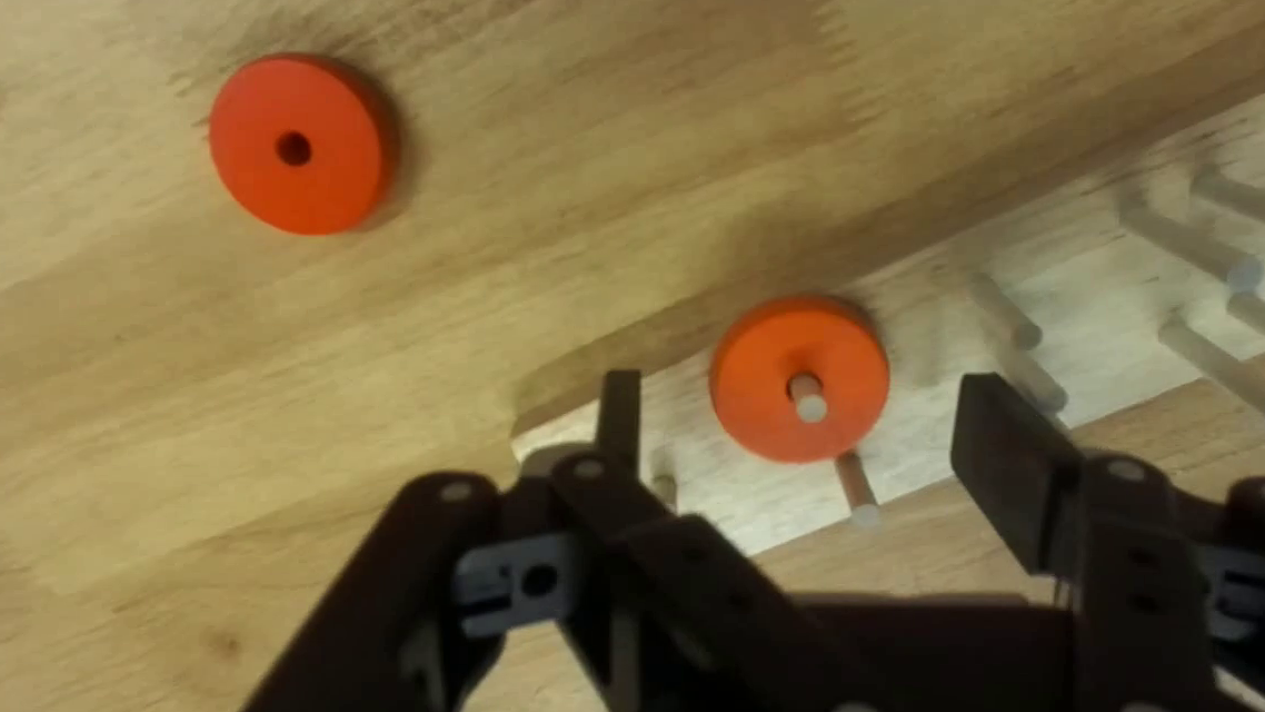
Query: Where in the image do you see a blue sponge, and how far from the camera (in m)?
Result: Can't see any blue sponge.
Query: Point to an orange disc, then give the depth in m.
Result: [767, 416], 0.176 meters
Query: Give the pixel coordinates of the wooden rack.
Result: [757, 512]
